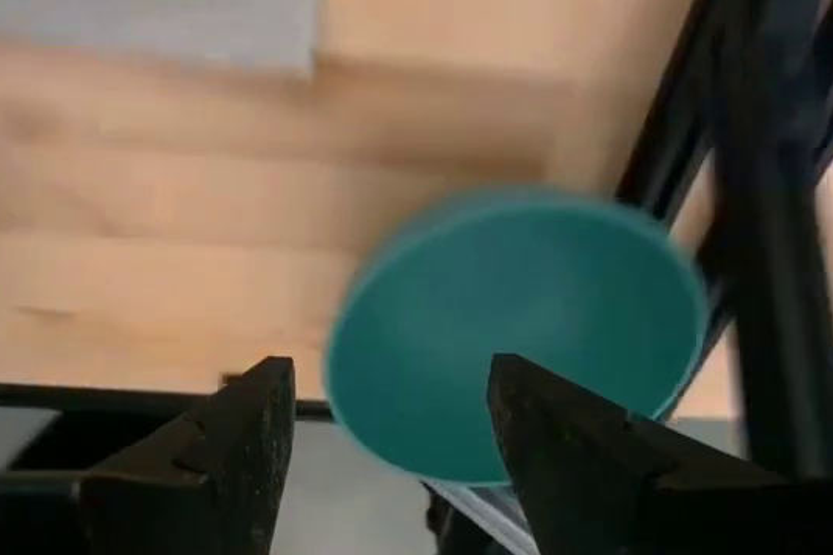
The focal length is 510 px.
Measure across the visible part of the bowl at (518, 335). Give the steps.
True span ≈ 14.3 cm
Edge pixels: (329, 404), (682, 254)
Span in pixels = sqrt((682 - 329)^2 + (404 - 254)^2) = 384 px
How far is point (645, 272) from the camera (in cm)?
20.3
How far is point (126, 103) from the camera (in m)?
0.203
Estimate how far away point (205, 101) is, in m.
0.203
